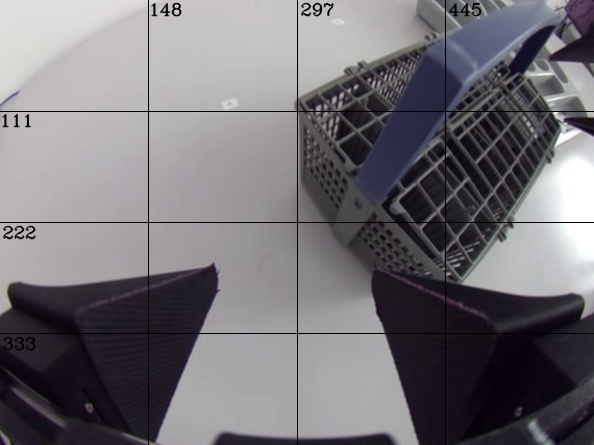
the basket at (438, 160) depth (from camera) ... 14.4 cm.
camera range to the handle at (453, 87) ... 6.8 cm.
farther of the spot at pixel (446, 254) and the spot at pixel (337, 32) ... The spot at pixel (337, 32).
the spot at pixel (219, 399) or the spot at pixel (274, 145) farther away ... The spot at pixel (274, 145).
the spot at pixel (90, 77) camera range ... 33.8 cm.
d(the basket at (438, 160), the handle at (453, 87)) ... 8.4 cm.
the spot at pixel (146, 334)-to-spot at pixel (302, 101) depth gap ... 10.3 cm.
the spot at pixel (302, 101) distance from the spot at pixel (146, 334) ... 15.2 cm.
